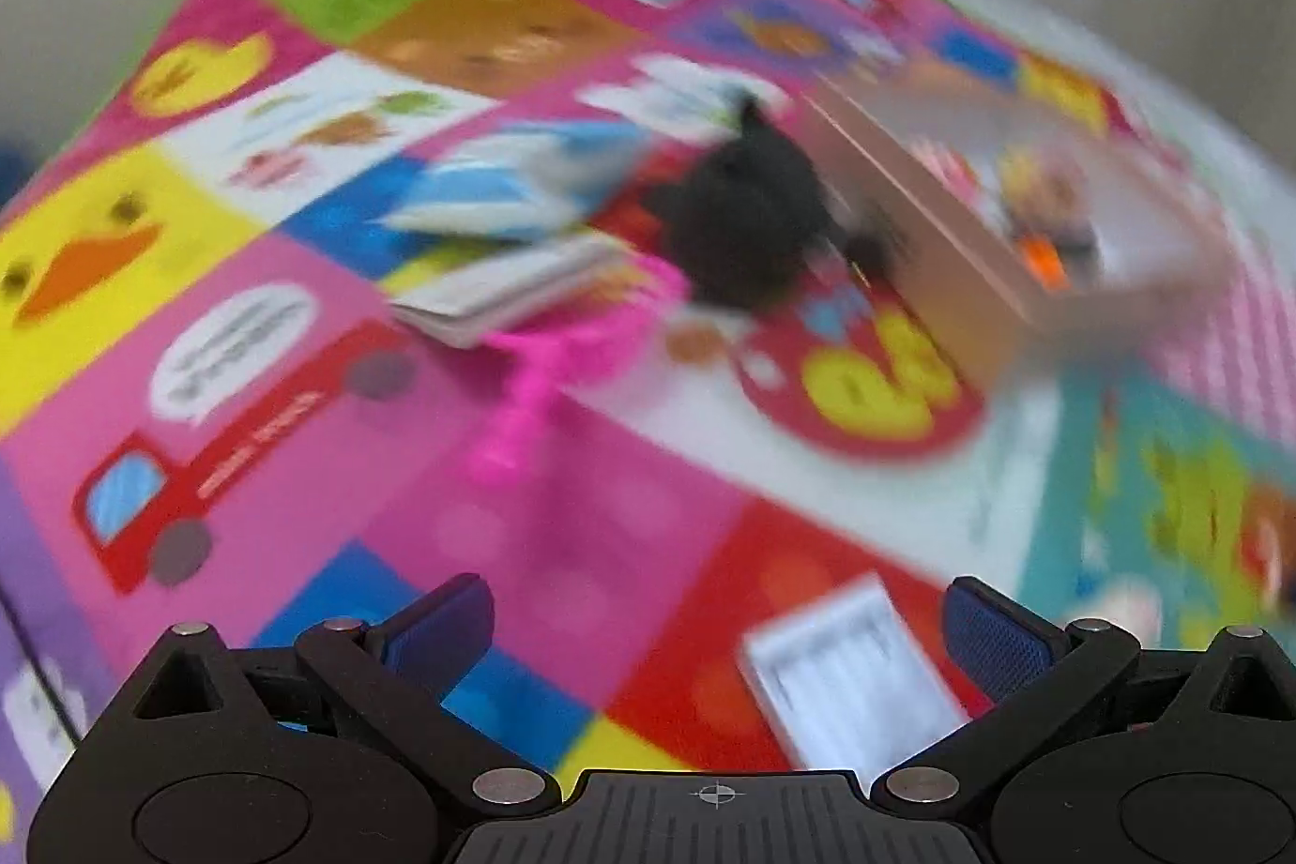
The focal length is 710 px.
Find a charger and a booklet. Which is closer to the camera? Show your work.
Charger: pixel (842, 679), depth ≈ 19.6 cm
Booklet: pixel (516, 280), depth ≈ 24.7 cm
Comparison: 19.6 < 24.7
Answer: charger
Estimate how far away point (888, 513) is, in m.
0.25
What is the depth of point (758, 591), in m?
0.22
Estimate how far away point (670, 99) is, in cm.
47.0
